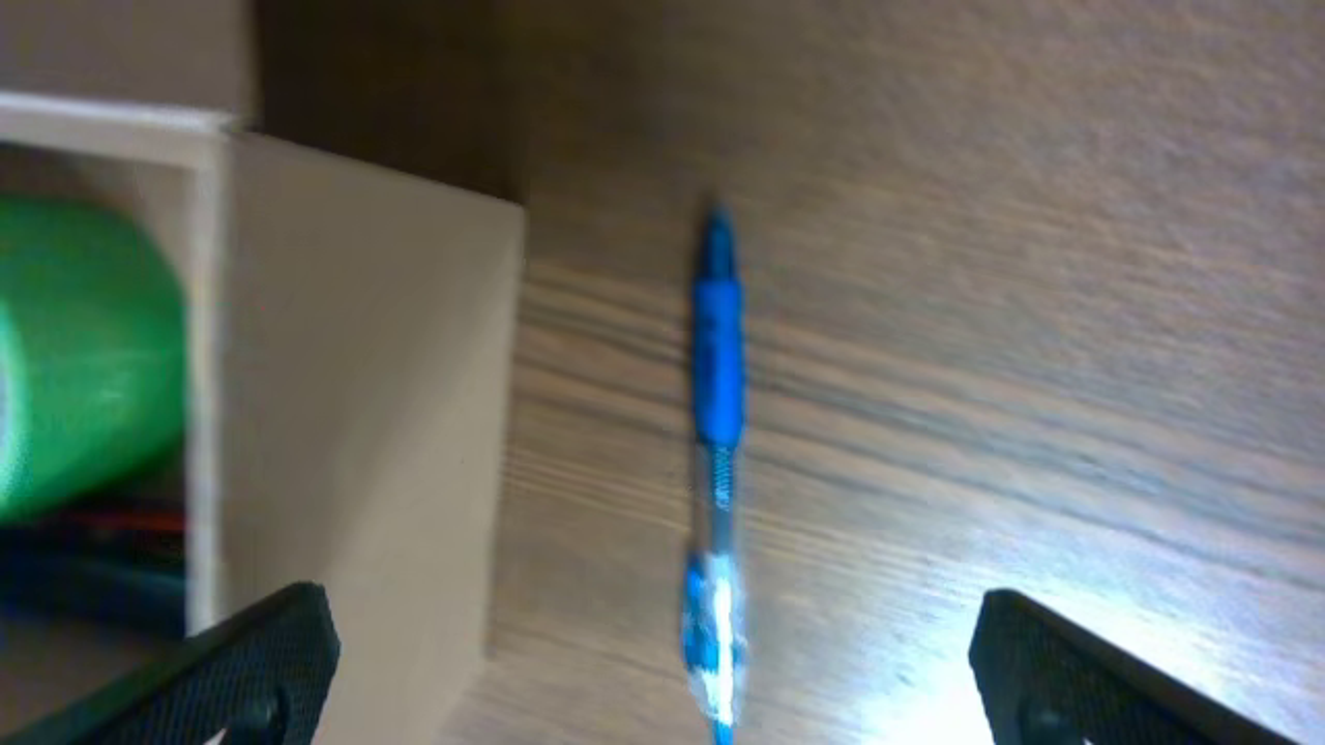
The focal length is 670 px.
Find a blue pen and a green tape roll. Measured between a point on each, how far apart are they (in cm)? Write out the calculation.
Blue pen: pixel (715, 597), depth ≈ 18.2 cm
Green tape roll: pixel (90, 288), depth ≈ 16.4 cm
Offset across the image ≈ 17.6 cm
Depth offset = 18.2 - 16.4 = 1.8 cm
Total distance = √(offset across the image² + depth offset²) = √(17.6² + 1.8²) = 17.7 cm
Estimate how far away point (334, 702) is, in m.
0.12
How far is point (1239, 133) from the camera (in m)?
0.15
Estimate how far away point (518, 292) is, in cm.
18.0
